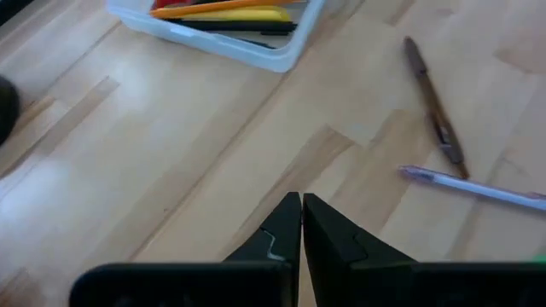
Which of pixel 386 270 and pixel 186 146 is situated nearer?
pixel 386 270

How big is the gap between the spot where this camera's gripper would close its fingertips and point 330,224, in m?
0.03

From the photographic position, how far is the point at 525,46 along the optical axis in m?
0.25

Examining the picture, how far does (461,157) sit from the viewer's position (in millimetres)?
216

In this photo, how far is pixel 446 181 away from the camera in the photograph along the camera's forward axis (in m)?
0.21

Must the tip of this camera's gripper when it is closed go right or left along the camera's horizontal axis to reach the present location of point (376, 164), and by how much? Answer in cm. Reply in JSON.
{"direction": "right", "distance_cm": 7.4}

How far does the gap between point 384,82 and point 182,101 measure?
0.20 metres

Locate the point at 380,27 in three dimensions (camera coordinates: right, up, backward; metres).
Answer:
(0.107, 0.132, -0.279)

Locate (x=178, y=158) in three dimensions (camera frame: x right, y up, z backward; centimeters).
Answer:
(-8.8, -0.1, -25.0)

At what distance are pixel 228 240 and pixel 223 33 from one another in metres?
0.21

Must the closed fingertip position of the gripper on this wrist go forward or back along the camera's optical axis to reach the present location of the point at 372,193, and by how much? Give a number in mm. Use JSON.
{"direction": "forward", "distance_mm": 112}

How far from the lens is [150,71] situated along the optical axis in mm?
291

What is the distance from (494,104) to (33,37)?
1.638 ft

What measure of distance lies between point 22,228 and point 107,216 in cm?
7.9

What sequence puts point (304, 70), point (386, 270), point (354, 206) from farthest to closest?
point (304, 70) → point (354, 206) → point (386, 270)

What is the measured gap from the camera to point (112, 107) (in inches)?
10.98

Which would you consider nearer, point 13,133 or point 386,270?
point 386,270

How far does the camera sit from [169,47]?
30.0 centimetres

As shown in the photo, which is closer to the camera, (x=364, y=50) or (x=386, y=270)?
(x=386, y=270)

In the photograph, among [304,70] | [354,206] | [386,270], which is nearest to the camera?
[386,270]

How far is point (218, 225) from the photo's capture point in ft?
0.74

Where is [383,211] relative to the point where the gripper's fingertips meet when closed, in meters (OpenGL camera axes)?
(0.074, -0.024, -0.106)

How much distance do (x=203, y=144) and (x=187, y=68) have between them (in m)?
0.09

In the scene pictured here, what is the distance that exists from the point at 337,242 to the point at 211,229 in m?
0.18

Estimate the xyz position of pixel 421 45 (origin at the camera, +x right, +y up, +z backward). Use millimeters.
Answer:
(141, 108, -266)

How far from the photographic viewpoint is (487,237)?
0.20 metres

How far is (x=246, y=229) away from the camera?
222 mm
